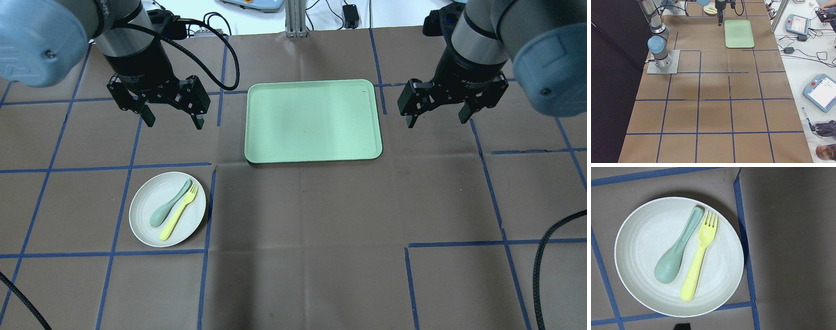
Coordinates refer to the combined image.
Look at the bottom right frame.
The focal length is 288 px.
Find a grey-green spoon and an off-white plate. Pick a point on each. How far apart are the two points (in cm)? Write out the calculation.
Grey-green spoon: pixel (676, 254), depth: about 46.6 cm
Off-white plate: pixel (642, 249), depth: about 46.5 cm
Gap in the image plane: about 5.6 cm
Depth gap = 46.6 - 46.5 = 0.1 cm
Straight-line distance = sqrt(gap in the image plane^2 + depth gap^2) = sqrt(5.6^2 + 0.1^2) = 5.6 cm
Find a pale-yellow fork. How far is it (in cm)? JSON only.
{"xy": [699, 255], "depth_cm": 46.2}
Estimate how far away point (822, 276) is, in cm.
48.2
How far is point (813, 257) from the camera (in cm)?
47.1
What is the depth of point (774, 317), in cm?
50.6
